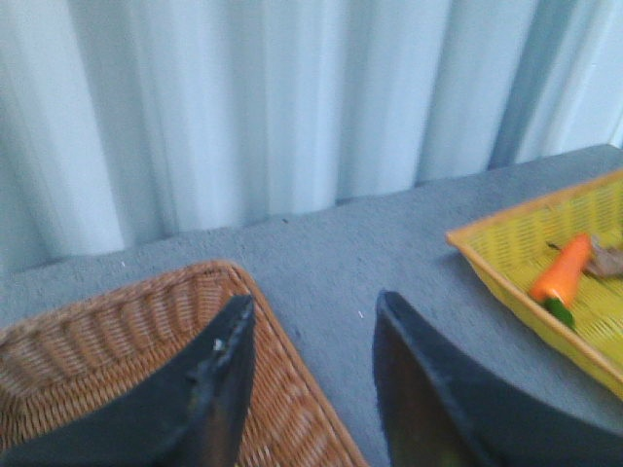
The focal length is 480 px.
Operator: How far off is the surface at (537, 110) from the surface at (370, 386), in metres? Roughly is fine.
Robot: Estimated: 0.51 m.
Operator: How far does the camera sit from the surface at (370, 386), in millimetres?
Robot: I'd say 428 mm.
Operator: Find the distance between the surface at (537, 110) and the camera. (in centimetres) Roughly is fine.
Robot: Roughly 72 cm.
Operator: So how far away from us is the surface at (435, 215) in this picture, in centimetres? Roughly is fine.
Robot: Roughly 64 cm from the viewpoint.
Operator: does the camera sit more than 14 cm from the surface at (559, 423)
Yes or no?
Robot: no
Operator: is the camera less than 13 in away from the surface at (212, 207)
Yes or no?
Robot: no
